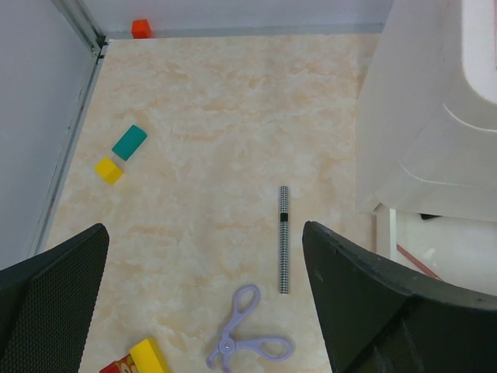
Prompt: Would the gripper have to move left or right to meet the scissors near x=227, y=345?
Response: right

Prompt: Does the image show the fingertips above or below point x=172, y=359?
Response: above

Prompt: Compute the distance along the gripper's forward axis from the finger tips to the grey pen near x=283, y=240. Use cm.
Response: 13.0 centimetres

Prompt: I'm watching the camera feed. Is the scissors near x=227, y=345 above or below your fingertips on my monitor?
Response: below

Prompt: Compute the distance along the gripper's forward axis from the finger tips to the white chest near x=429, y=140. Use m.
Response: 0.081 metres

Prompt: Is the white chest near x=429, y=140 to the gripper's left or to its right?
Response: right

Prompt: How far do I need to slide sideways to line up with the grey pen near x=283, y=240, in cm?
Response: right: 9.4 centimetres

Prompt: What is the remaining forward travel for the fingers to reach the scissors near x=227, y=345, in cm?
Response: 2.2 centimetres

